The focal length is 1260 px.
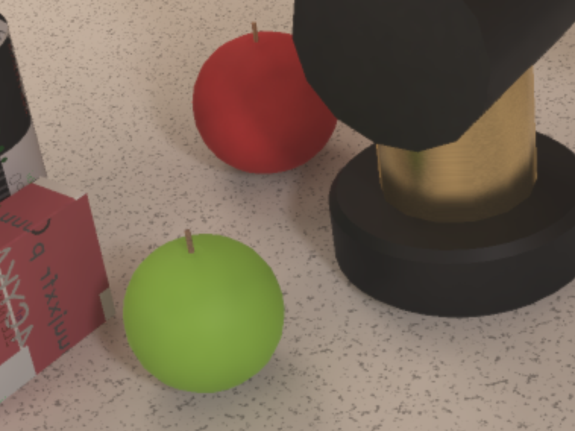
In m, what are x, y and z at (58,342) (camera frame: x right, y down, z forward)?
(-0.101, 0.056, 0.552)

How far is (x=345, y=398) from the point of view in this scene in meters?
0.51

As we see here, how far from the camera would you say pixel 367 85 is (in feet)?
1.67

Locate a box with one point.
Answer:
[0,299]

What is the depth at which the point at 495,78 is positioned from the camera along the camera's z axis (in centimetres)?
47.9

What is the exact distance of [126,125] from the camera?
2.403ft

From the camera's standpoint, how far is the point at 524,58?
499 millimetres

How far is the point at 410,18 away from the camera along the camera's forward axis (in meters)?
0.48

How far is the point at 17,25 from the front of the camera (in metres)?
0.88

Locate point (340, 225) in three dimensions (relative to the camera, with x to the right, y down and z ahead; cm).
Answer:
(2.3, 0.4, 56.0)

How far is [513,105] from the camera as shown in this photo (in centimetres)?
52.4
